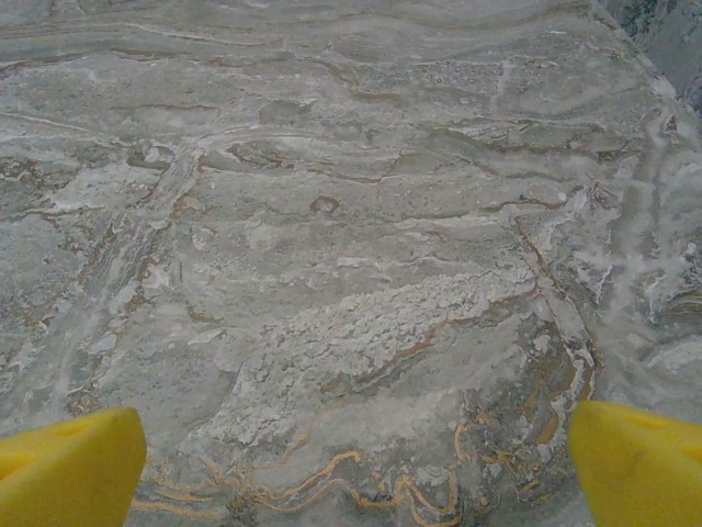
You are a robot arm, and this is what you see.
Input: Tell me the distance from the viewpoint to the surface at (666,294). Answer in cm.
Output: approx. 19.3 cm
Input: Tell me the distance from the viewpoint to the surface at (621,54). Answer in cm.
Output: approx. 29.1 cm
Input: Tell me the distance from the viewpoint to the surface at (452,73). Answer in cm.
Output: approx. 27.9 cm
Input: Tell me the distance from the viewpoint to the surface at (115,222). Answer in cm.
Output: approx. 21.5 cm
Input: Tell me the distance from the viewpoint to the surface at (312,136). Answer in cm.
Output: approx. 24.7 cm
Input: Tell me the distance from the viewpoint to the surface at (365,27). Answer in cm.
Output: approx. 30.7 cm
